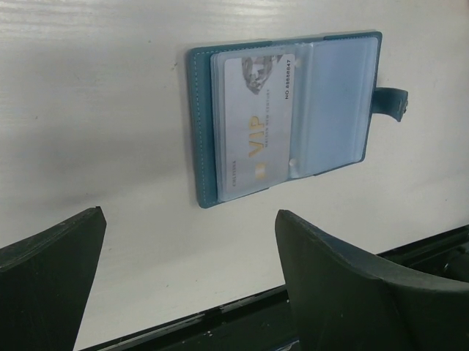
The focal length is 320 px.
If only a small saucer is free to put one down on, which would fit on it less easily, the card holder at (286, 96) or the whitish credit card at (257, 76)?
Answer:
The card holder
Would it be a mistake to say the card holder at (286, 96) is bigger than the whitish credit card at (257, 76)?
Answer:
No
